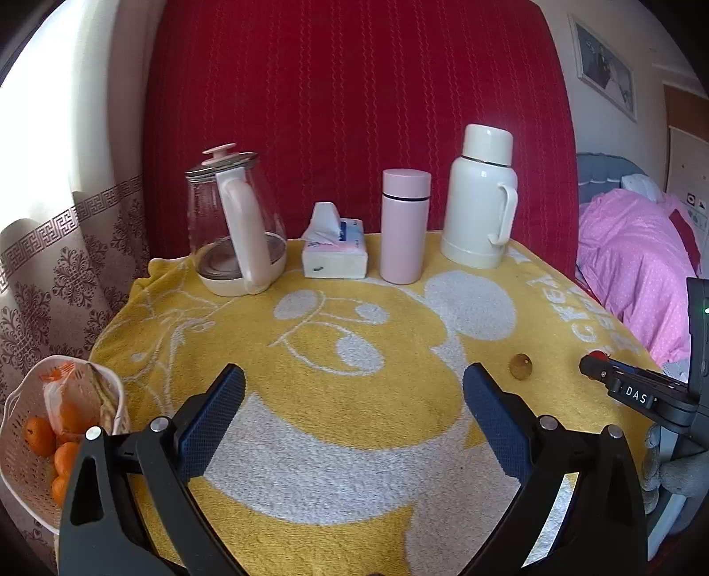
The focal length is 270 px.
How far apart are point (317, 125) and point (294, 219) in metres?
0.301

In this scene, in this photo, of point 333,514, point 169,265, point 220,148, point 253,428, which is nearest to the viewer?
point 333,514

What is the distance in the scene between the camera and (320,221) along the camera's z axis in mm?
444

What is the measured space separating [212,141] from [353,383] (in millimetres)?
810

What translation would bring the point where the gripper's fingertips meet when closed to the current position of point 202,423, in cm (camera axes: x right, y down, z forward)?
(-4.7, 0.8, -6.0)

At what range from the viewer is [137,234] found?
0.660 meters

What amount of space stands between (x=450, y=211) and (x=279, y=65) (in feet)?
2.326

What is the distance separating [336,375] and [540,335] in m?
0.266

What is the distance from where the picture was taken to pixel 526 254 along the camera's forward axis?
0.492 metres

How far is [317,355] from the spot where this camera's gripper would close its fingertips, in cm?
15.3

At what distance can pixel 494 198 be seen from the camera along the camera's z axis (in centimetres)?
37.0

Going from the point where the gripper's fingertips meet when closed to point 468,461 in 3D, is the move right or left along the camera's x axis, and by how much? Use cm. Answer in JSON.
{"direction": "right", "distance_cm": 9.6}

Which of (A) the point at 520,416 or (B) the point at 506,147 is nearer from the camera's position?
(A) the point at 520,416

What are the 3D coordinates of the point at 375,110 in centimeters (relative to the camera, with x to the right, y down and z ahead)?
(7.7, -55.6, 71.5)

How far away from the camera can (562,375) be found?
0.767 feet

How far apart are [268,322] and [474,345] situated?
0.244m

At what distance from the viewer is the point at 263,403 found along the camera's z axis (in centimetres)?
22.7

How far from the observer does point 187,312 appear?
32.7 cm

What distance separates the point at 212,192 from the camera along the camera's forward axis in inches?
12.04

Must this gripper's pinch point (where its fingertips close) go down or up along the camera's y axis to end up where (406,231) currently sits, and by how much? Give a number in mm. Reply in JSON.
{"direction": "up", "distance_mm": 114}

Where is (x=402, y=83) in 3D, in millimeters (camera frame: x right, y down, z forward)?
(165, -672, 689)

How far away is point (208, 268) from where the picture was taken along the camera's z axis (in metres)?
0.358

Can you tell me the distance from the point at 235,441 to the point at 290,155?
75.5 centimetres

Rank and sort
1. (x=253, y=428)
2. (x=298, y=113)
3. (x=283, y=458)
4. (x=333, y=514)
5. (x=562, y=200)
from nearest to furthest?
(x=333, y=514) → (x=283, y=458) → (x=253, y=428) → (x=298, y=113) → (x=562, y=200)

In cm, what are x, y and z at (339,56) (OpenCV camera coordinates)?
(-3.8, -74.3, 62.9)

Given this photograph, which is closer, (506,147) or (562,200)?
(506,147)

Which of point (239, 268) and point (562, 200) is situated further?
point (562, 200)
